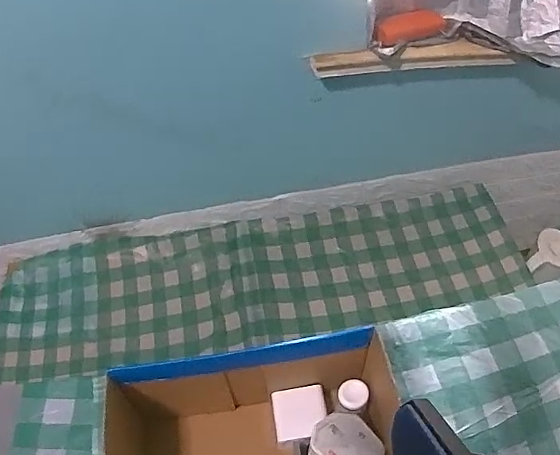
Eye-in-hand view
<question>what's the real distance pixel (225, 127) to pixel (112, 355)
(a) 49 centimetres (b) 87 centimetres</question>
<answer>a</answer>
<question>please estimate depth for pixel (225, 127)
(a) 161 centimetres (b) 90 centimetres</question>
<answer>b</answer>
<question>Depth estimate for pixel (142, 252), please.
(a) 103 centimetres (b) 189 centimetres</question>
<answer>a</answer>
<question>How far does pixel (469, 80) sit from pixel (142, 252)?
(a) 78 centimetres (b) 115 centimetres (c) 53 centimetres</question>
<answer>a</answer>
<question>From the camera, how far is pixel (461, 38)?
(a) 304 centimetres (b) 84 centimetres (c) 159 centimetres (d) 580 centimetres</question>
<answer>b</answer>
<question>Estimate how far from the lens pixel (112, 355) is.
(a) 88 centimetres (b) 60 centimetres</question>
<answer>a</answer>
